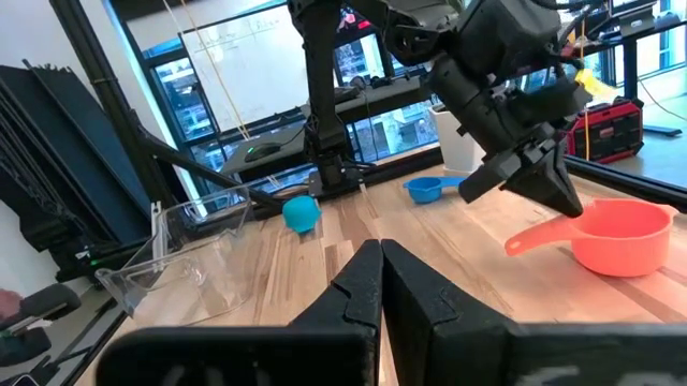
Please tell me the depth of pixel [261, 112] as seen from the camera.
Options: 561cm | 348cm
348cm
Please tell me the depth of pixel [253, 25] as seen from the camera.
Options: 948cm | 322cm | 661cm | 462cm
322cm
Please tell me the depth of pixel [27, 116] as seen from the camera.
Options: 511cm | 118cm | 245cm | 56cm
245cm
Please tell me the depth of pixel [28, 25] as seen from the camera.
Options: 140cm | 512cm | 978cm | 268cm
268cm
